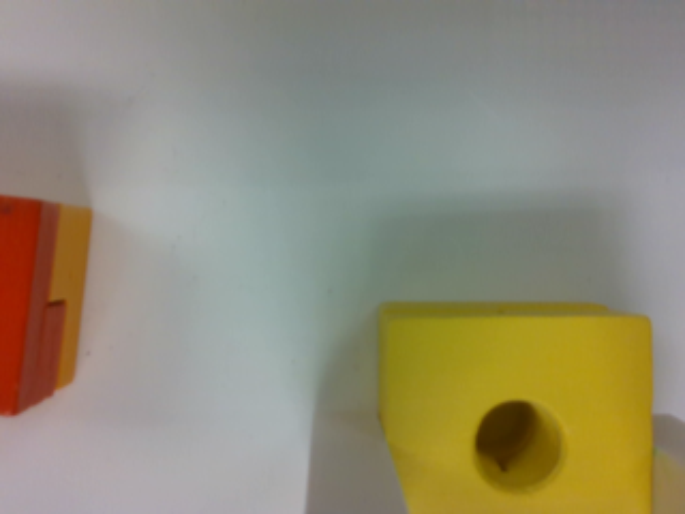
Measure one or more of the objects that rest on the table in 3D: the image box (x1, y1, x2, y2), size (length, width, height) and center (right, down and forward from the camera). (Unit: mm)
yellow block with hole: [49, 206, 92, 388]; [38, 3, 17]; [-58, 9, 140] mm

